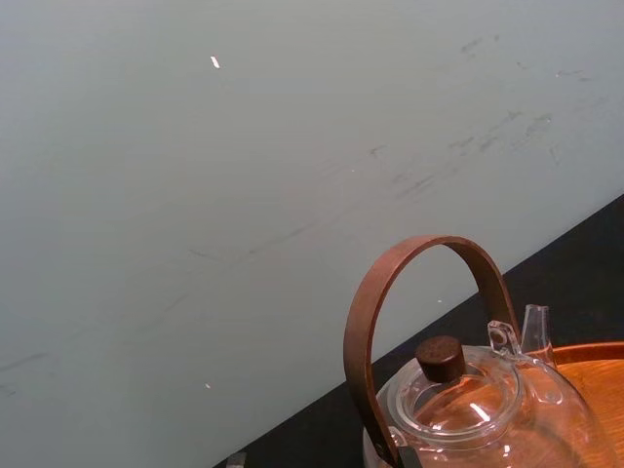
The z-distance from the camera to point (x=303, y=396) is 0.436 m.
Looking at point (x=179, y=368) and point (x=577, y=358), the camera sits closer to point (x=577, y=358).
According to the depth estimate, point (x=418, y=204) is 0.433 m from the camera.
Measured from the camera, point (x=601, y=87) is 0.474 m away.
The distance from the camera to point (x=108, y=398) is 0.387 m.
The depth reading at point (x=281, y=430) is 0.421 m.
